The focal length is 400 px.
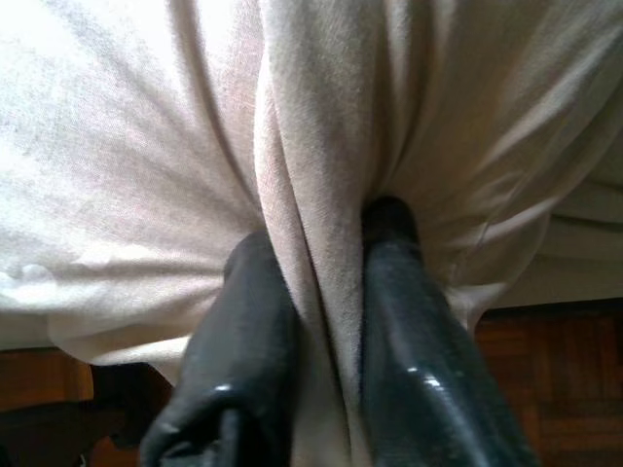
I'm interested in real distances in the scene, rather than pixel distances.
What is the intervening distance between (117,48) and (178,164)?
0.088 feet

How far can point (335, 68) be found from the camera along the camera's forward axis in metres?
0.061

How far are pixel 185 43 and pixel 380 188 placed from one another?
5.0cm

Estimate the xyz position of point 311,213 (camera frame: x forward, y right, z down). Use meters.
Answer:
(0.065, 0.001, -0.003)

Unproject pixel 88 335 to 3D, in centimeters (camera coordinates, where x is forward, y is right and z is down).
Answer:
(11.6, -6.6, 3.1)

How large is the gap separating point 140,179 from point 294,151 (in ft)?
0.155

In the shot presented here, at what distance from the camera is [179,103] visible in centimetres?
8.2

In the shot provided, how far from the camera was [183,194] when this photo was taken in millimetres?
92

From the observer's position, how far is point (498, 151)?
0.304ft

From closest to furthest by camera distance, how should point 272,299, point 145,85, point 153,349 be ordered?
point 272,299 → point 145,85 → point 153,349

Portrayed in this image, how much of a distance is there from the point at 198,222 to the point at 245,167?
21 mm

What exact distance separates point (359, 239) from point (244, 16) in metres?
0.047

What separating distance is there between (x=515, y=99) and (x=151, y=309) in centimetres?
10.5

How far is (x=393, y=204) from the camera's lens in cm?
8.7

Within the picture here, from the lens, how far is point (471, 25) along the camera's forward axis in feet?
0.244

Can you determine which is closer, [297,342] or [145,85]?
[297,342]

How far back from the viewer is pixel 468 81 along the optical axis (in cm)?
8.3

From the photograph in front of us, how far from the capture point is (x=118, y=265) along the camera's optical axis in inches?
3.90

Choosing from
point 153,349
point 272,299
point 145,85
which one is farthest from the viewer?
point 153,349

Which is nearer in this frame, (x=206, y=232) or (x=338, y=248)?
(x=338, y=248)

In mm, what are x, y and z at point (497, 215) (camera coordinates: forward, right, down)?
(110, 54, -4)

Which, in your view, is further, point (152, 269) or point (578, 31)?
point (152, 269)

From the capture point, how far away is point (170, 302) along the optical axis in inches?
4.06
